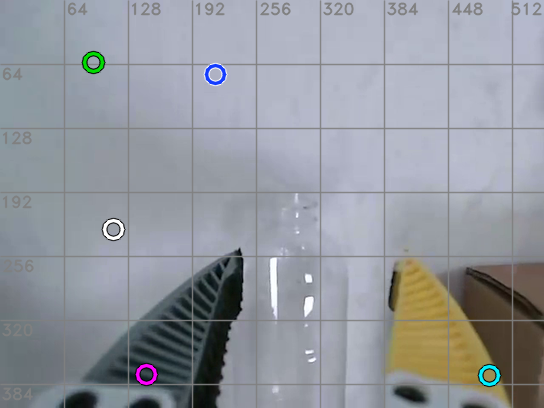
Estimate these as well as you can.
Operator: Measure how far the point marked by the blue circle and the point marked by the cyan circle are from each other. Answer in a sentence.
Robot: Going straight from the point marked by the blue circle to the point marked by the cyan circle covers 12.1 centimetres.
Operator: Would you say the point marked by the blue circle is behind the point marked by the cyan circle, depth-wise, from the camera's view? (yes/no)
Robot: Yes
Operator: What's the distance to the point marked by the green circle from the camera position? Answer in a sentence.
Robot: The point marked by the green circle has a depth from the camera of 13.8 centimetres.
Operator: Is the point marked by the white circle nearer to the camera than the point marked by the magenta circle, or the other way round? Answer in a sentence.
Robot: The nearer to the camera, of the point marked by the magenta circle and the point marked by the white circle, is the point marked by the magenta circle.
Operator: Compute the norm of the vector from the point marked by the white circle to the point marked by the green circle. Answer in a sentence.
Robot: The distance separating the point marked by the white circle and the point marked by the green circle is roughly 6.1 centimetres.
